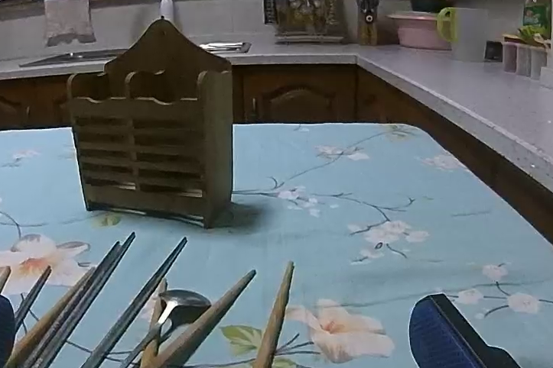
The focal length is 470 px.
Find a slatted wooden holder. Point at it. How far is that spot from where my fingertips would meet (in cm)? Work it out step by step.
Where the fingertips would meet: pixel (215, 289), depth ~ 12.9 cm
Slatted wooden holder: pixel (152, 119), depth ~ 41.7 cm
Forward = object depth - fingertip depth = 41.7 - 12.9 = 28.8 cm
Right of the fingertips ~ -5.3 cm
Down from the fingertips ~ -7.2 cm
Distance = sqrt(forward**2 + right**2 + down**2) = sqrt(28.8**2 + (-5.3)**2 + (-7.2)**2) = 30.2 cm
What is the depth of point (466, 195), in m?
0.447
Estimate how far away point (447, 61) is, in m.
1.213
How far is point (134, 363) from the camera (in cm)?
25.3
